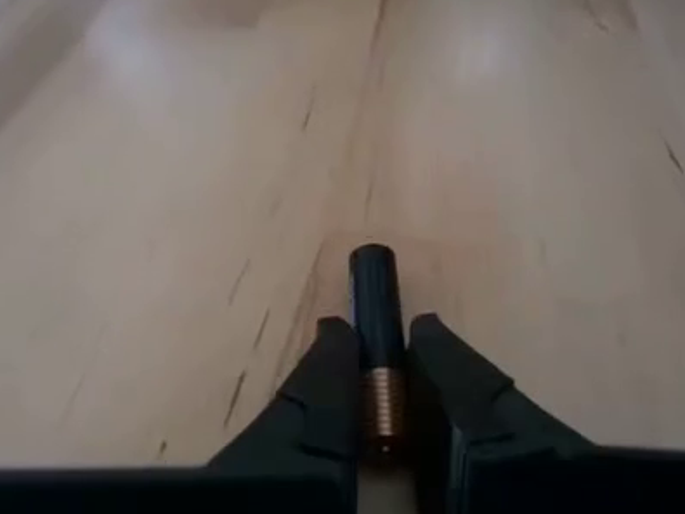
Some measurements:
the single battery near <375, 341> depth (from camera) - 9.8cm
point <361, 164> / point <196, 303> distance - 5.5cm
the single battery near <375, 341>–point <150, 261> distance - 5.6cm
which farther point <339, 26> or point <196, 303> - point <339, 26>
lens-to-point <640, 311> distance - 11.1cm
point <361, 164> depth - 14.1cm
